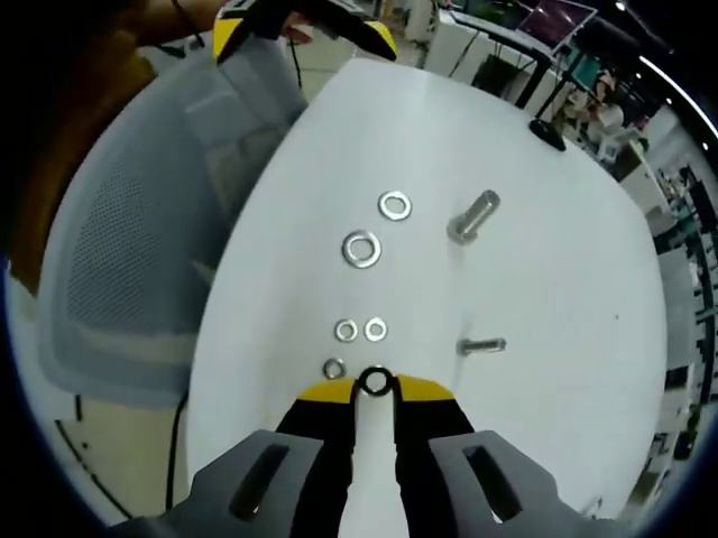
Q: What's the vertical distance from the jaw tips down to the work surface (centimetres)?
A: 6.1cm
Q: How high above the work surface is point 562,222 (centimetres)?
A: 0.0cm
